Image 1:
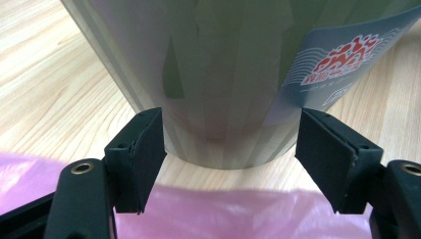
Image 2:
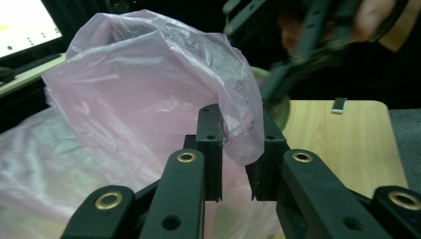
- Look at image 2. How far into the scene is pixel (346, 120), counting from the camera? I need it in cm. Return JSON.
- {"answer_cm": 43.9}
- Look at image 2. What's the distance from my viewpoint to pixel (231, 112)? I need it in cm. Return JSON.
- {"answer_cm": 9.4}
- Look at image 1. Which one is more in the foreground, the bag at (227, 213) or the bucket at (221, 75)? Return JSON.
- {"answer": "bucket"}
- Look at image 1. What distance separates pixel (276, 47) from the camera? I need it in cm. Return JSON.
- {"answer_cm": 7.5}
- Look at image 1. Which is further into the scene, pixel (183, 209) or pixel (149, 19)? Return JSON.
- {"answer": "pixel (183, 209)"}
